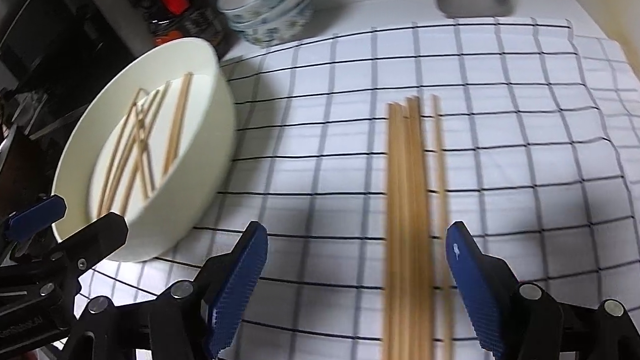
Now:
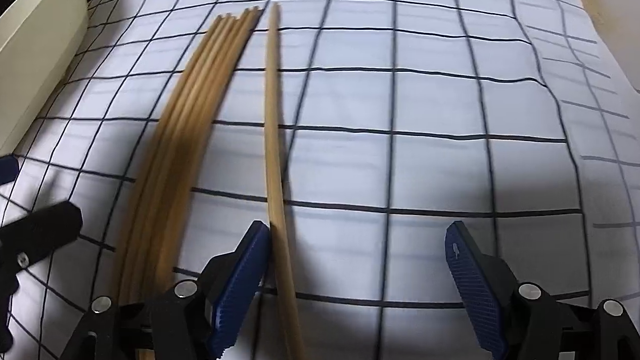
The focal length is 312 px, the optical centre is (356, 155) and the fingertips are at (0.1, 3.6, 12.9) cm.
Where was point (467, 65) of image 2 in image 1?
[564, 135]
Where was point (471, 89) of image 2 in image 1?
[569, 151]
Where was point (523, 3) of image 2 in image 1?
[588, 70]
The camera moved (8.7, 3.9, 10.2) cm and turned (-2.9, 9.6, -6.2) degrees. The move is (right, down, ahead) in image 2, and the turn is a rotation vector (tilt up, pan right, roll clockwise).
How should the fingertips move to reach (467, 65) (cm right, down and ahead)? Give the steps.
In image 1: (564, 135)
Lens distortion: too large to triangulate
Estimated depth ≈ 16.7 cm
Right of the camera ≈ 6.4 cm
Down from the camera ≈ -5.1 cm
Offset = (right, down, depth) - fingertips = (6.4, -5.1, 16.7) - (0.1, 3.6, 12.9) = (6.3, -8.7, 3.8) cm
Is that point where the fingertips would close? no
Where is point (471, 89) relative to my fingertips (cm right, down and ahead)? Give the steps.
In image 1: (569, 151)
Lens distortion: too large to triangulate
Estimated depth ≈ 15.8 cm
Right of the camera ≈ 6.2 cm
Down from the camera ≈ -3.6 cm
Offset = (right, down, depth) - fingertips = (6.2, -3.6, 15.8) - (0.1, 3.6, 12.9) = (6.1, -7.2, 2.9) cm
Is that point where the fingertips would close? no
